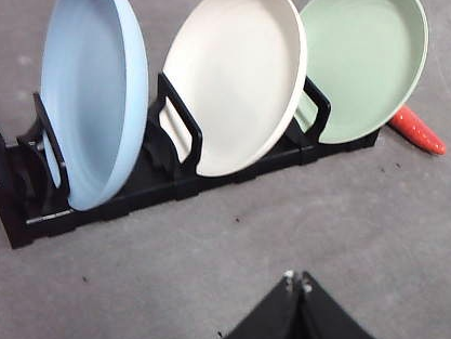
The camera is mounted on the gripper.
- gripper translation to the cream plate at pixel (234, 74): 68 millimeters left; 3 millimeters up; 421 millimeters forward
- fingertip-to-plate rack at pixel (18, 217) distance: 363 millimeters
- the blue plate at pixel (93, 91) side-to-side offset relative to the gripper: 190 millimeters left
